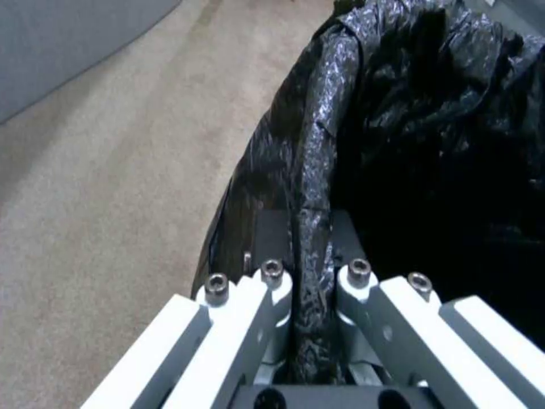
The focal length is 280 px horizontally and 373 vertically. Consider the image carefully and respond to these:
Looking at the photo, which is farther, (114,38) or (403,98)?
(114,38)

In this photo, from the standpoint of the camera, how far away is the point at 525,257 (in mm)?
200

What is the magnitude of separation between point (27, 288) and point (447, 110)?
20.04 inches

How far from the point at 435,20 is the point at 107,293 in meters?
0.449

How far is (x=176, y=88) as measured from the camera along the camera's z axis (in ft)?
2.268

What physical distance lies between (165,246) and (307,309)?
16.53 inches

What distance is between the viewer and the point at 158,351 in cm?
6.6

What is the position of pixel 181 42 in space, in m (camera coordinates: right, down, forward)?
(-0.271, -0.355, 0.809)

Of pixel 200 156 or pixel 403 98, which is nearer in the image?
pixel 403 98

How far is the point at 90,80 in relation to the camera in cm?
62.6

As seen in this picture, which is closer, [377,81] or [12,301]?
[377,81]

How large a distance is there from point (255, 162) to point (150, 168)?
0.463 metres

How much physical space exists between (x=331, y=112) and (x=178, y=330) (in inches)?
3.18

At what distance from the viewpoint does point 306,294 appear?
3.59 inches

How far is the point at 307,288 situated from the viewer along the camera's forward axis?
0.092 metres

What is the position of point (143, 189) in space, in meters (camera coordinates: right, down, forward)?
(-0.240, -0.020, 0.509)

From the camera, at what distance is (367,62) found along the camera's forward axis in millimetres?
129

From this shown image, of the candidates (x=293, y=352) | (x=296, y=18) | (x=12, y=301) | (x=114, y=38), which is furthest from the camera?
(x=296, y=18)

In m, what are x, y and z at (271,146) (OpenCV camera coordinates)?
(-0.001, -0.021, 0.134)

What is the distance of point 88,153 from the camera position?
521mm

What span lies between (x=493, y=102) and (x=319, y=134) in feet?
0.428

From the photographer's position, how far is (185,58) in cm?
76.8

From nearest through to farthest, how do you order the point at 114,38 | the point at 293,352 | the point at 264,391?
the point at 264,391 < the point at 293,352 < the point at 114,38
